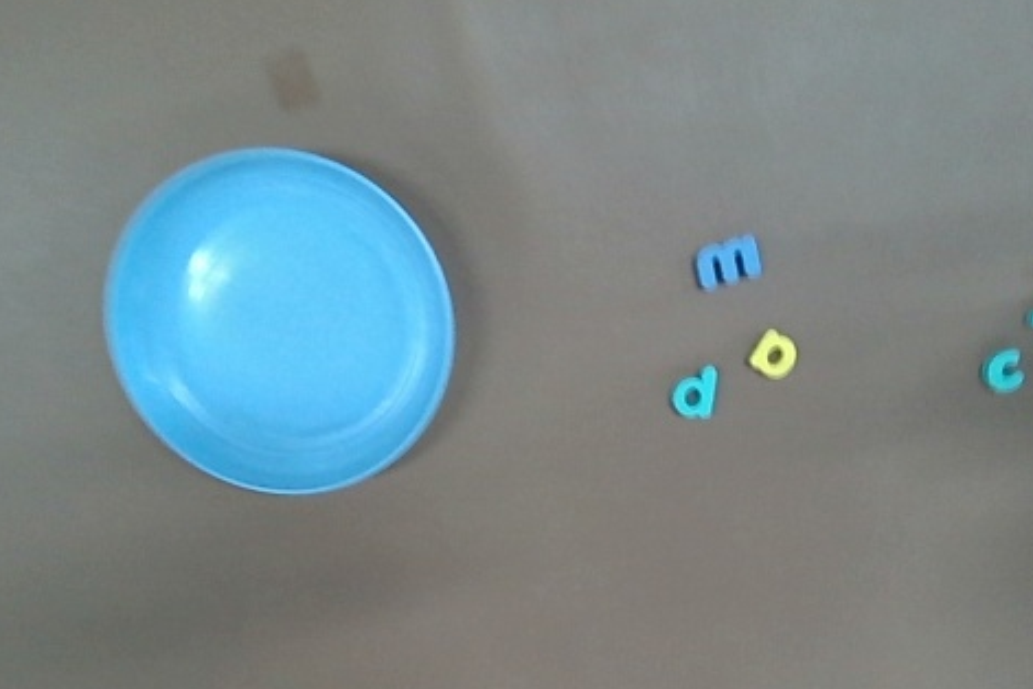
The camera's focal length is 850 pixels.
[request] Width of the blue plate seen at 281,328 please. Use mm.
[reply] Just about 197 mm.
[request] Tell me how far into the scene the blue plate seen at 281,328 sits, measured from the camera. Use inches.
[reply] 19.9 in from the camera.
